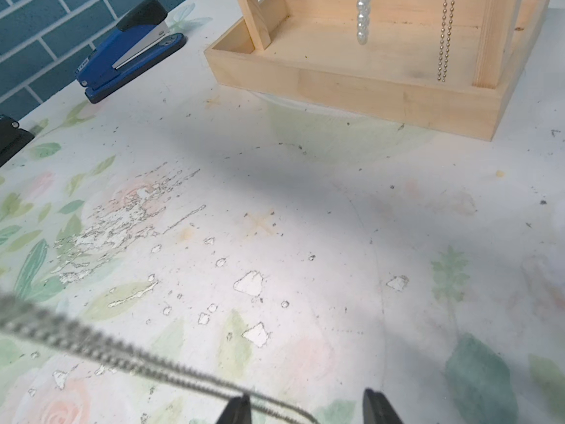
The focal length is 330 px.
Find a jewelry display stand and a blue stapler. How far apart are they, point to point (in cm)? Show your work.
Jewelry display stand: at (340, 81), depth: about 29.6 cm
Blue stapler: at (142, 42), depth: about 45.8 cm
Gap across the image: about 27.9 cm
Depth gap = 45.8 - 29.6 = 16.2 cm
Distance = sqrt(gap across the image^2 + depth gap^2) = sqrt(27.9^2 + 16.2^2) = 32.3 cm
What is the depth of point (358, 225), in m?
0.239
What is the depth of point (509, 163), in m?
0.238
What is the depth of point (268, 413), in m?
0.184
